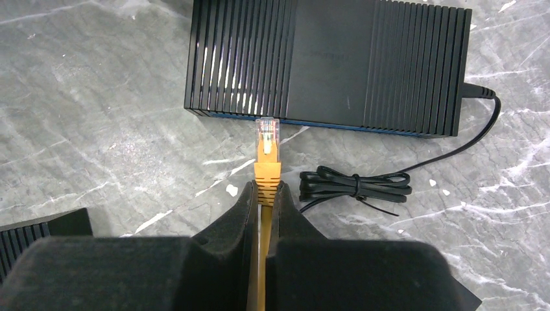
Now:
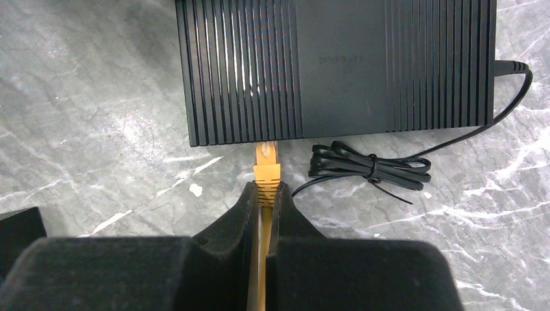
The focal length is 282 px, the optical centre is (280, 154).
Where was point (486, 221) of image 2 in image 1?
[502, 216]
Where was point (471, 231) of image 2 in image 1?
[490, 226]
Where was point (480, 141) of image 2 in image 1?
[492, 141]
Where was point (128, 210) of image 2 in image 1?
[168, 210]
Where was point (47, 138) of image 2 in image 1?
[98, 144]
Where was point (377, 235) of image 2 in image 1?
[401, 231]
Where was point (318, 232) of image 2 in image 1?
on the gripper
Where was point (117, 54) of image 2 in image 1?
[163, 68]
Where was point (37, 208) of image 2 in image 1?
[85, 209]
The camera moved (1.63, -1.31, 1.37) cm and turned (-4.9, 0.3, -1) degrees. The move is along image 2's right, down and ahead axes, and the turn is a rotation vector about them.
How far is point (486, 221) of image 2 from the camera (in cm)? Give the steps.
Match in image 1: (502, 216)
Lens distortion: small
With the camera's turn undone = (502, 216) rotated by (4.9, -0.3, 1) degrees = (495, 195)
Parallax in y = 195 - 221 = -26 px
Pixels from centre = 195 - 154 = 41 px
Depth = (focal length * move down - pixels from centre * move ahead) / parallax = (282 * (-1.31) - 41 * 1.37) / (-26) = (-369.42 - 56.17) / (-26) = -425.59 / (-26) = 16.4 cm
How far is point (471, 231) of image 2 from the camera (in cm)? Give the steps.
Match in image 1: (490, 226)
Lens distortion: small
With the camera's turn undone = (490, 226) rotated by (4.9, -0.3, 1) degrees = (483, 204)
Parallax in y = 204 - 231 = -27 px
Pixels from centre = 204 - 154 = 50 px
Depth = (focal length * move down - pixels from centre * move ahead) / parallax = (282 * (-1.31) - 50 * 1.37) / (-27) = (-369.42 - 68.5) / (-27) = -437.92 / (-27) = 16.2 cm
